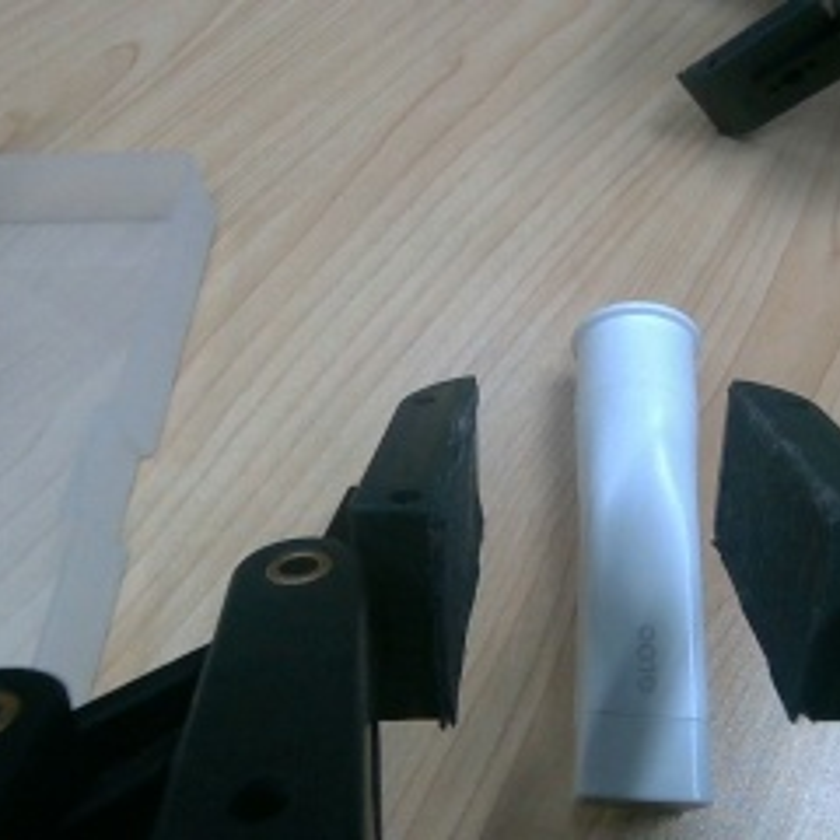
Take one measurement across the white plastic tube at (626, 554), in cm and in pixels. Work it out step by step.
Physical span ≈ 2.0 cm
Edge pixels: (579, 554), (698, 554)
Span in the image = 698 − 579 = 119 px
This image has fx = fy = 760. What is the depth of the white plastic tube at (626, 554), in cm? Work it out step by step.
Distance = focal length × physical span / span in the image = 760 × 2.0 / 119 = 12.8 cm
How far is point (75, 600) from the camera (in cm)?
13.3
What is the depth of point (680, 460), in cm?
13.5
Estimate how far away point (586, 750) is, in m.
0.112
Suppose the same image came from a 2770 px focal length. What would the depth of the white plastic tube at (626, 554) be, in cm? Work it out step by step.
Distance = focal length × physical span / span in the image = 2770 × 2.0 / 119 = 46.6 cm
